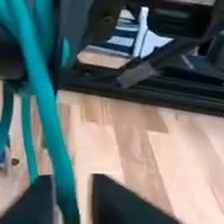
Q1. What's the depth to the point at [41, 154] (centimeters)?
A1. 44.2

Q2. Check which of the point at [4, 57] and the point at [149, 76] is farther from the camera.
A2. point at [149, 76]

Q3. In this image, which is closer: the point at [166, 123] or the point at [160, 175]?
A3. point at [160, 175]

